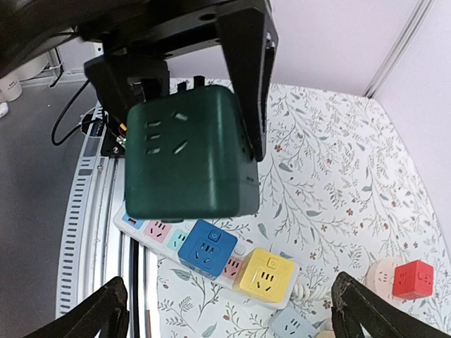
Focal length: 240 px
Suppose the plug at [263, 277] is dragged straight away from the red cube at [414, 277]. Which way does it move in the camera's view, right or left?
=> Left.
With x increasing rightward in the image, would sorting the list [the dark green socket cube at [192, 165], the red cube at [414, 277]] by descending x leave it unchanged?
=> No.
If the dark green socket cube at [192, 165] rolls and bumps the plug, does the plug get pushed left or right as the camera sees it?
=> Right.
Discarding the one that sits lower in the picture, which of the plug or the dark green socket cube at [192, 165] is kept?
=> The dark green socket cube.
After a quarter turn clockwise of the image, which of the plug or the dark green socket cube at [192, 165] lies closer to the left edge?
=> The plug.
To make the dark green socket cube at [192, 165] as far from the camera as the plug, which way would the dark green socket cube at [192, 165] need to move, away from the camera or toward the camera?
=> Away from the camera.
